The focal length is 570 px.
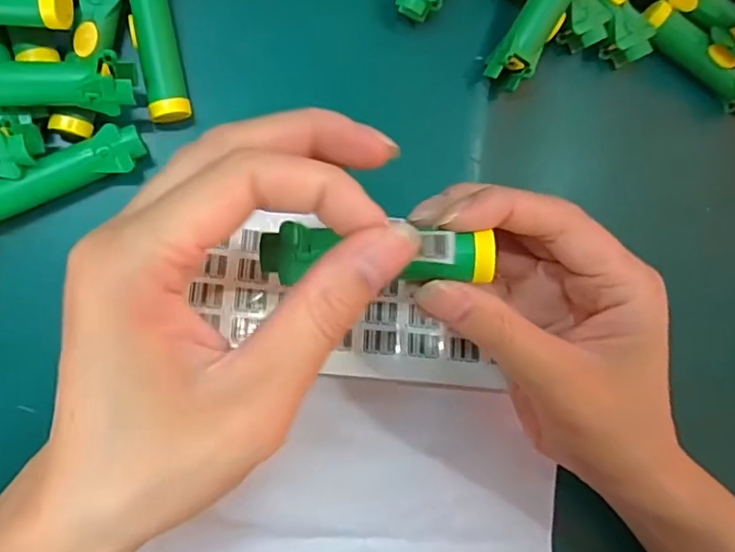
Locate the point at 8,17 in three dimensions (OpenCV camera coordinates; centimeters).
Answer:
(-16.0, -11.5, 22.7)

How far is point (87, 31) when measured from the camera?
0.770ft

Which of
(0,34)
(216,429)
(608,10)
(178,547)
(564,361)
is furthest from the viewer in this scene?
(608,10)

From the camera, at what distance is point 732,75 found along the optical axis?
316 millimetres

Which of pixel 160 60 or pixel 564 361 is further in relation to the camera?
pixel 160 60

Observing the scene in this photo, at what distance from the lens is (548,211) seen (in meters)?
0.203

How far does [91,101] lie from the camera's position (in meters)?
0.225

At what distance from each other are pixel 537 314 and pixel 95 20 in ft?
0.765

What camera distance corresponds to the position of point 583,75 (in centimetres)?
32.9

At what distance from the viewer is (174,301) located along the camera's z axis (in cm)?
14.0

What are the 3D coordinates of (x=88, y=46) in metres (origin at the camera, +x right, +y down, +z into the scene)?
(-0.127, -0.104, 0.236)

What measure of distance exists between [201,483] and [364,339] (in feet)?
0.411

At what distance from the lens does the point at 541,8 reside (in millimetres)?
282

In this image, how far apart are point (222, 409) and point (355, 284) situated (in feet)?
0.154

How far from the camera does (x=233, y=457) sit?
0.144m

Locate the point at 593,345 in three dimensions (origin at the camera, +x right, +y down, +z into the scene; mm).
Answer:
(79, 24, 216)

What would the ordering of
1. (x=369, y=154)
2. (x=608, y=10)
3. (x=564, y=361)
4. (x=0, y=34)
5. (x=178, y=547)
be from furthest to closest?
(x=608, y=10) → (x=178, y=547) → (x=0, y=34) → (x=564, y=361) → (x=369, y=154)

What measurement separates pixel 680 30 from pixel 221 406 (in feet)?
0.999

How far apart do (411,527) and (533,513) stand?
6.3 cm

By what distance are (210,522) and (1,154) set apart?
7.65 inches

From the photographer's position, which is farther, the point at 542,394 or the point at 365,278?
the point at 542,394

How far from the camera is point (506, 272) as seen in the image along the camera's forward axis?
0.241 m

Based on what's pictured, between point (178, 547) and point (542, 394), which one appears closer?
point (542, 394)
